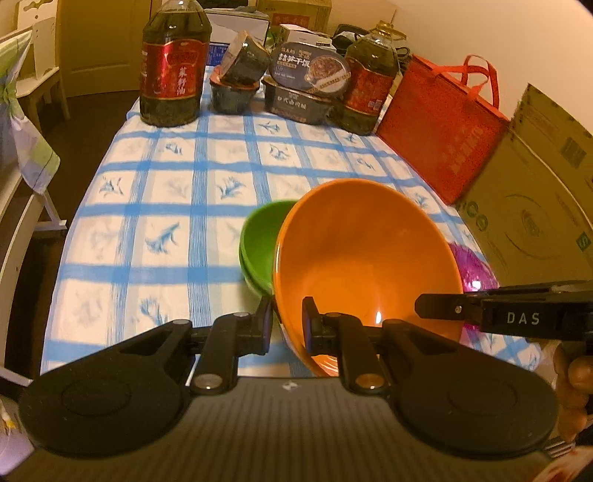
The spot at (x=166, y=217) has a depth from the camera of 41.2 centimeters.
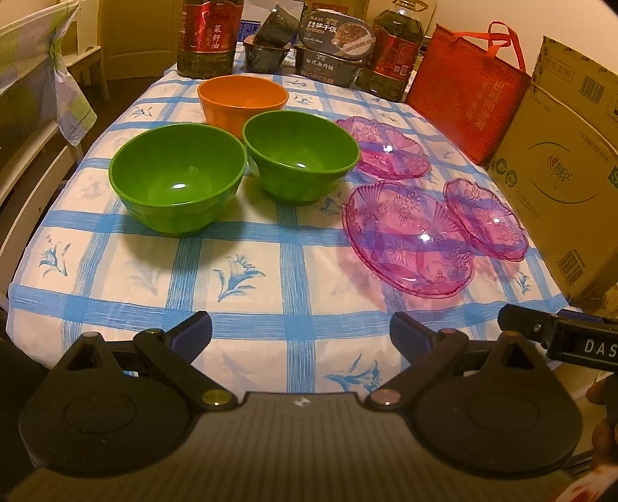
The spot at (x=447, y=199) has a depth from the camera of 41.0 centimeters.
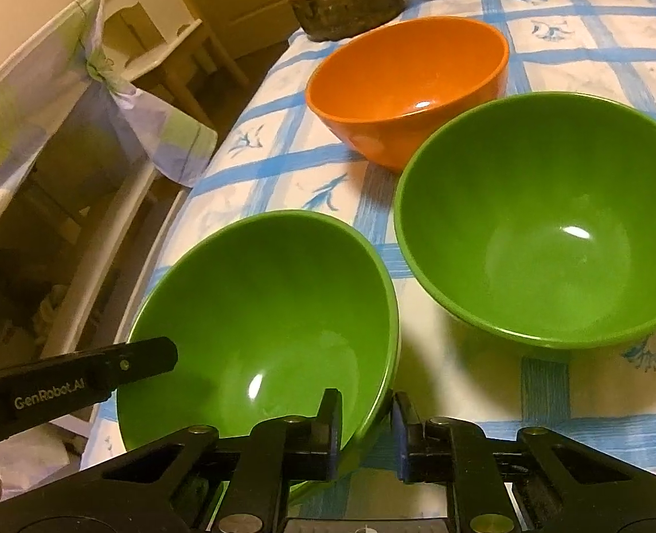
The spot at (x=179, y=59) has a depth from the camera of 137.5 centimeters.
